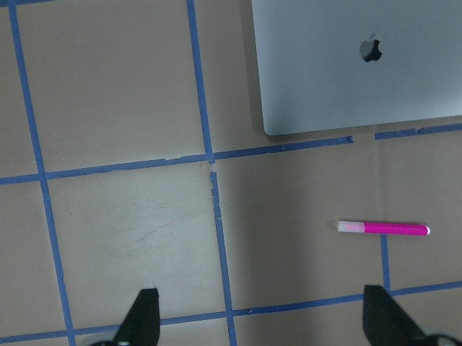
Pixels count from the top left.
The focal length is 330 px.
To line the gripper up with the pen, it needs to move 20 centimetres right.
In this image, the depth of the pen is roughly 48 centimetres.
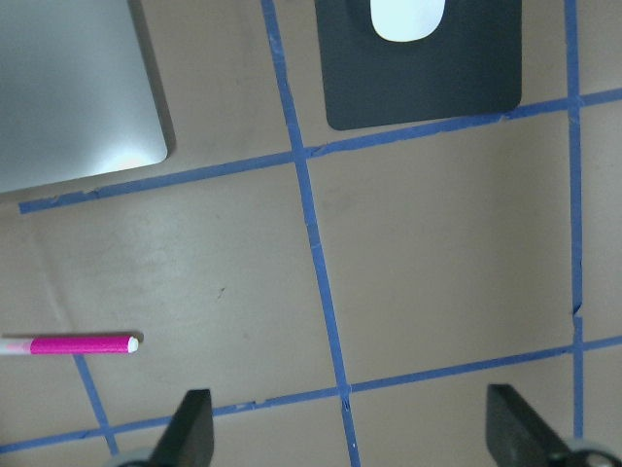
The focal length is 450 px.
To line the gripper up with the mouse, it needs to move 6 centimetres right.
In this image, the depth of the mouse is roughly 35 centimetres.
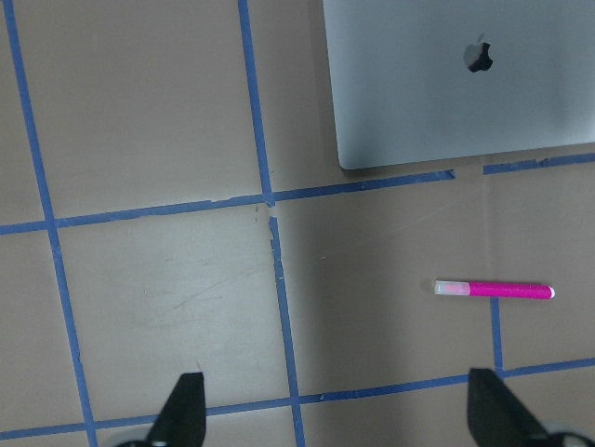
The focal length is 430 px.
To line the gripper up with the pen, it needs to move 20 centimetres right.
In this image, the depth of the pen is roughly 48 centimetres.
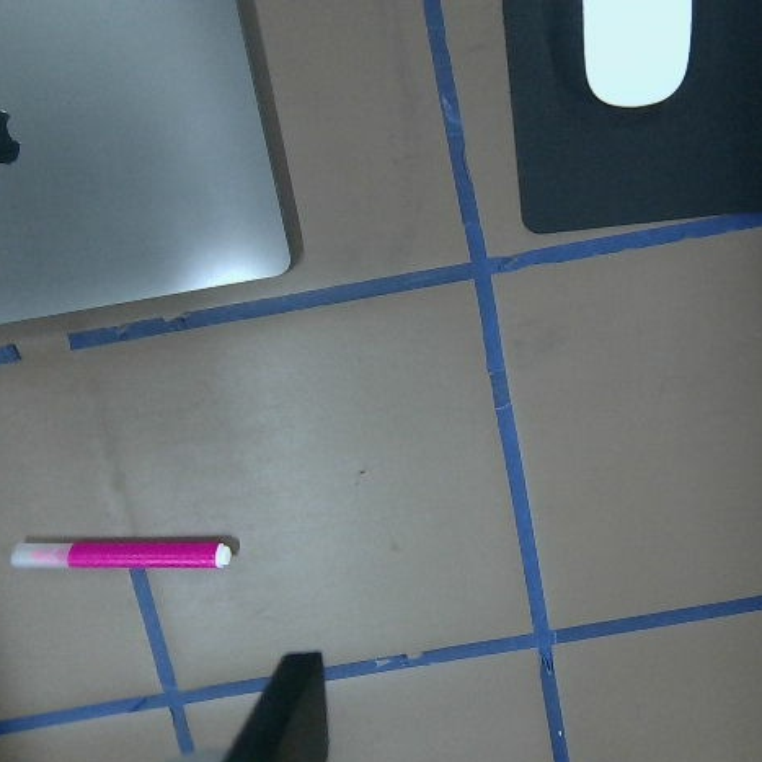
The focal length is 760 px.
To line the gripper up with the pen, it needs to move 24 centimetres left.
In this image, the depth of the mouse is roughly 41 centimetres.
